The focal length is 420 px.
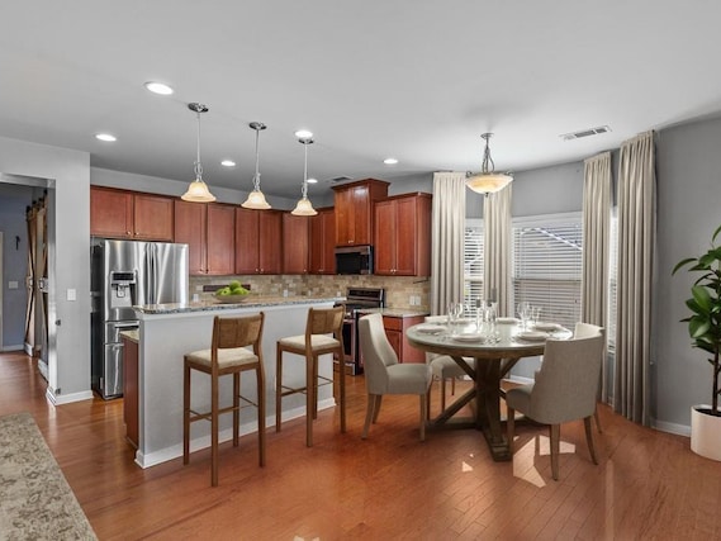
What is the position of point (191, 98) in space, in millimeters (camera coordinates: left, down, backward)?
(1235, -1260, -3044)

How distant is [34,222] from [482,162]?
6.38 m

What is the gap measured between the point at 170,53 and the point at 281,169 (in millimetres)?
2854

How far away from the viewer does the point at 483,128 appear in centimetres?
373

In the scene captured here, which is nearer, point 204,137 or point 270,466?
point 270,466

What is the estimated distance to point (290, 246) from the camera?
6.89 metres

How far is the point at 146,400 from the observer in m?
3.01

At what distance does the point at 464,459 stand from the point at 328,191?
4940mm

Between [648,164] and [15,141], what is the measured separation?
590 centimetres

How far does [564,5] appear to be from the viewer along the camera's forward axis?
2.01m

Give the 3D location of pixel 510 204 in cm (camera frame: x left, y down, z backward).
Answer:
(-186, -82, -526)

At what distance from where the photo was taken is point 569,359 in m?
2.87

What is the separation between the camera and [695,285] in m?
3.48

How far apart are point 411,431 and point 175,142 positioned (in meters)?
3.53

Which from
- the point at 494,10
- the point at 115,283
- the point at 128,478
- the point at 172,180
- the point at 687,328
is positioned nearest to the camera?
the point at 494,10

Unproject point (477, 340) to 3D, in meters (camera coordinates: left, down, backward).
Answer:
(-0.87, 0.52, -3.14)

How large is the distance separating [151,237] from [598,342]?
16.7 feet

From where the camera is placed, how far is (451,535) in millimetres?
2235

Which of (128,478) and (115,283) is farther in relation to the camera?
(115,283)

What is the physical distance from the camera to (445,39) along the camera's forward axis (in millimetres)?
2302

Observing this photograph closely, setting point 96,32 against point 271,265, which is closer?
point 96,32

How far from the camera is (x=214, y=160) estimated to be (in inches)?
190

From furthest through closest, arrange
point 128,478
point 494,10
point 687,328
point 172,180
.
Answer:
point 172,180, point 687,328, point 128,478, point 494,10
